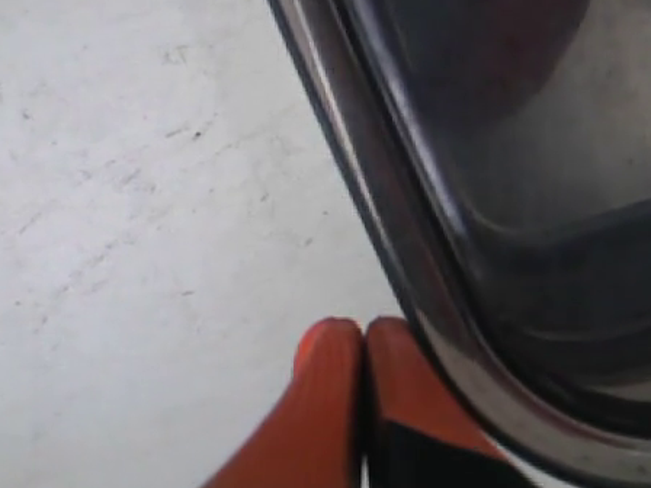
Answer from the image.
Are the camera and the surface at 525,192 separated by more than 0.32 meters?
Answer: no
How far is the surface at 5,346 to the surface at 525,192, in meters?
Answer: 0.151 meters
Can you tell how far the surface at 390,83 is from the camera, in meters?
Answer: 0.186 meters
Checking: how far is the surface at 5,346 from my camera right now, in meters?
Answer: 0.211 meters
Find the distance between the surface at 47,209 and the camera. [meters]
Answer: 0.203 meters
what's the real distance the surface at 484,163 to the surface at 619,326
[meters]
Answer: 0.056 meters
